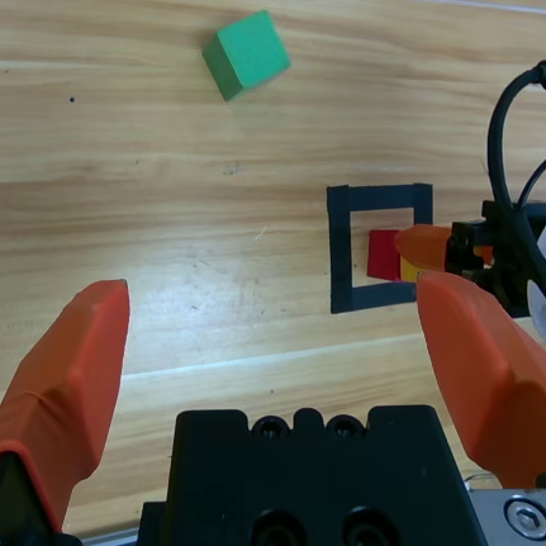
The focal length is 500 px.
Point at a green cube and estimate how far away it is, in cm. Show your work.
Location: (246, 53)
Opposite edges: (210, 72), (279, 37)
Apparent size = sqrt((279 - 210)^2 + (72 - 37)^2) = 77 px
True size: about 5.4 cm
Distance from the camera = focal length * true size / apparent size = 500 * 5.4 / 77 = 35.1 cm
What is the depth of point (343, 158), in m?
0.401
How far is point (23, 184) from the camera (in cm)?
32.8
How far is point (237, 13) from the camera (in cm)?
36.4
